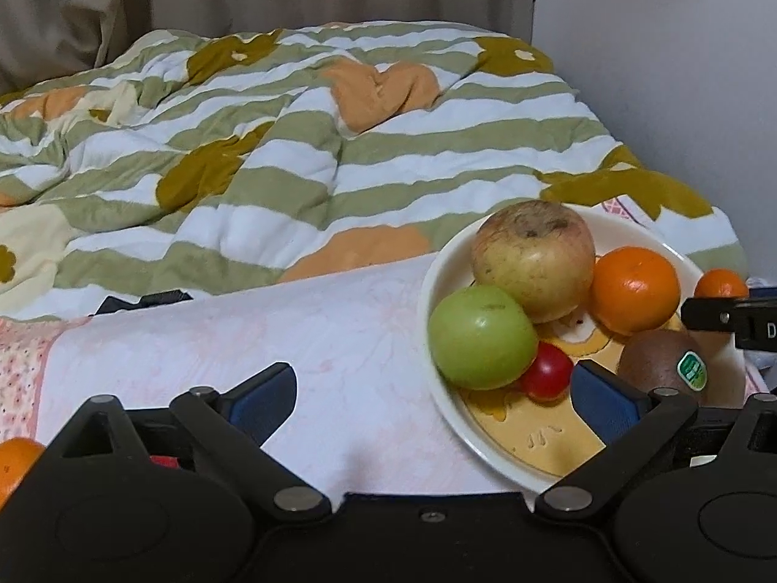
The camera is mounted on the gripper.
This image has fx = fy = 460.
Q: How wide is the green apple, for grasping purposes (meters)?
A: Roughly 0.049 m.
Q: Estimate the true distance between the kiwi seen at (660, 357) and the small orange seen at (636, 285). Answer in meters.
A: Roughly 0.050 m.
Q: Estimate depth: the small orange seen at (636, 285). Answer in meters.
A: Roughly 0.250 m.
